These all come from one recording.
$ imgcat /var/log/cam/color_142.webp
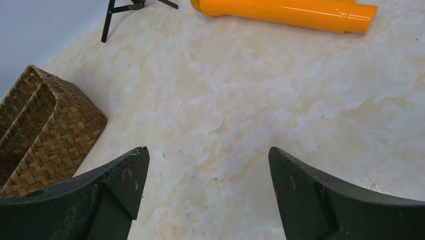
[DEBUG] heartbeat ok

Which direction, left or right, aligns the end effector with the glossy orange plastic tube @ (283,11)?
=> right
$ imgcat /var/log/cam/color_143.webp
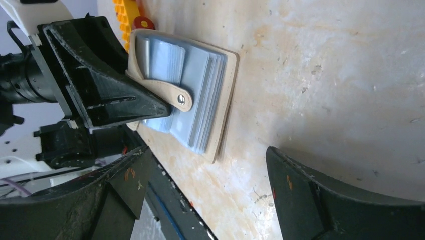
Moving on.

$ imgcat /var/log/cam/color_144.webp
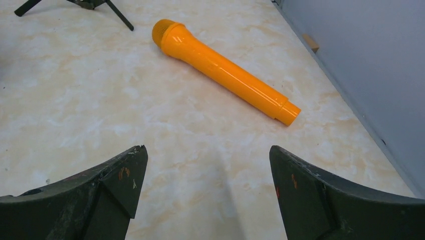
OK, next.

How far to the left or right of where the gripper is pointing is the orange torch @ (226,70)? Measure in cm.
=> right: 2.2 centimeters
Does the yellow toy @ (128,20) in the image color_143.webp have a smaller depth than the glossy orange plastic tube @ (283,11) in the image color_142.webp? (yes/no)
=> no
